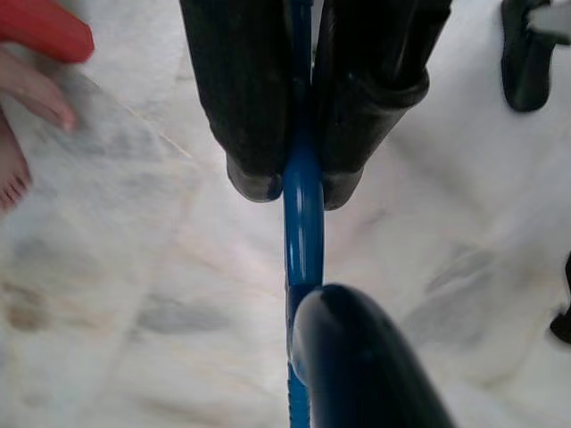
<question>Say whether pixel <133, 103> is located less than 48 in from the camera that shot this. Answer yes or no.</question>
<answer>yes</answer>
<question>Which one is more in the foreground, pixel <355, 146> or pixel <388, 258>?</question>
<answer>pixel <355, 146></answer>
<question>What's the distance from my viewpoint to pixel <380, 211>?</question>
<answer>24.5 in</answer>
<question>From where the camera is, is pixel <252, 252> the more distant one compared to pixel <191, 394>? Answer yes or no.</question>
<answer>no</answer>
